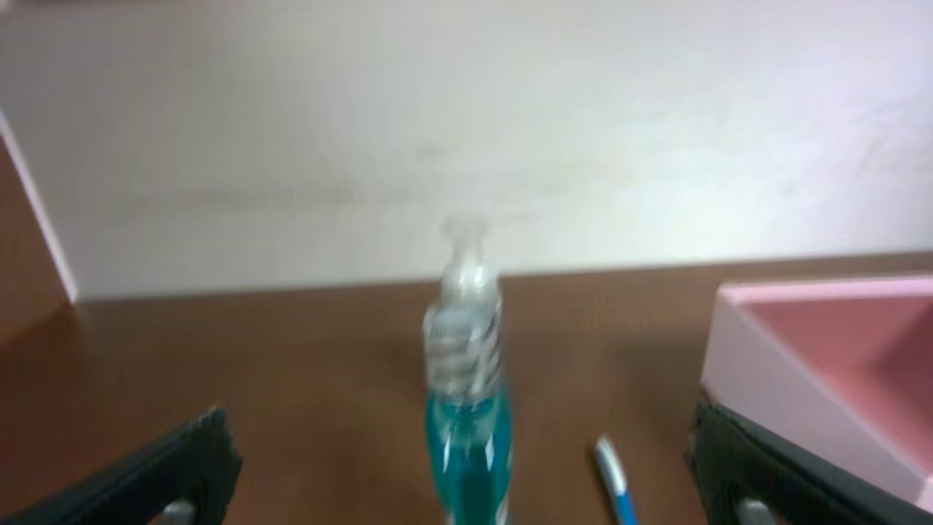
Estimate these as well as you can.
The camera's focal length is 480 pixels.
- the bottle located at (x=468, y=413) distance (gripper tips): 10cm
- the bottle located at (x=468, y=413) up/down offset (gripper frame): 6cm down
